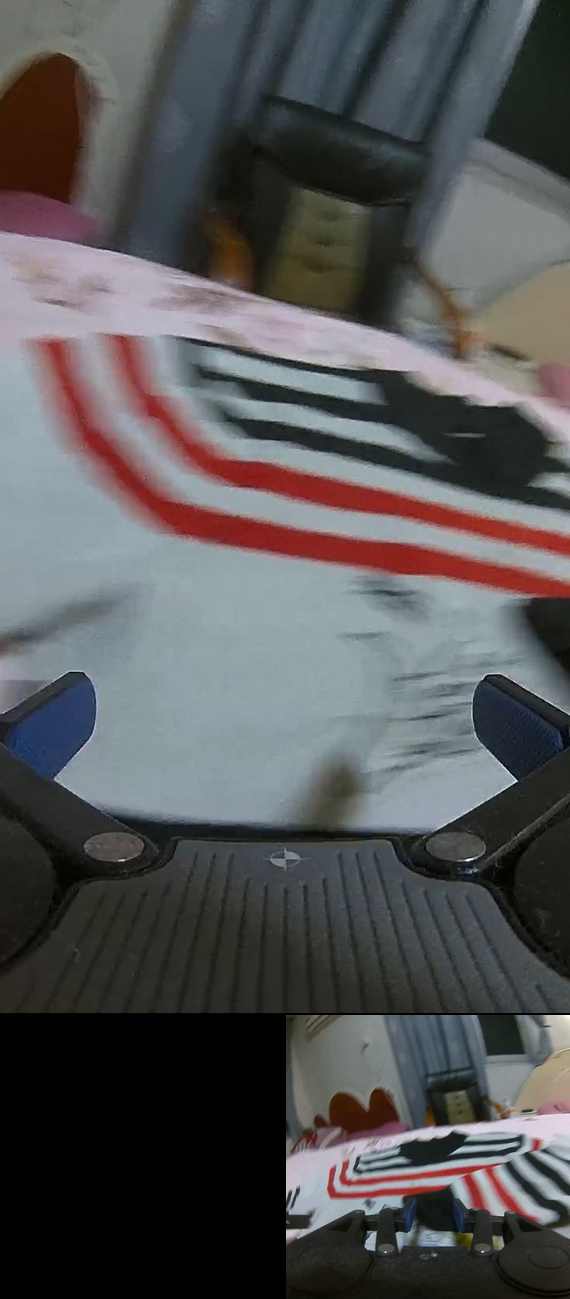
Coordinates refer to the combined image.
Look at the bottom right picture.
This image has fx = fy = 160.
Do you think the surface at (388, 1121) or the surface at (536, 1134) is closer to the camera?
surface at (536, 1134)

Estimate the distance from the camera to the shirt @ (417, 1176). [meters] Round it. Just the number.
0.3

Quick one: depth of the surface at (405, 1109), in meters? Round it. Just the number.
1.7

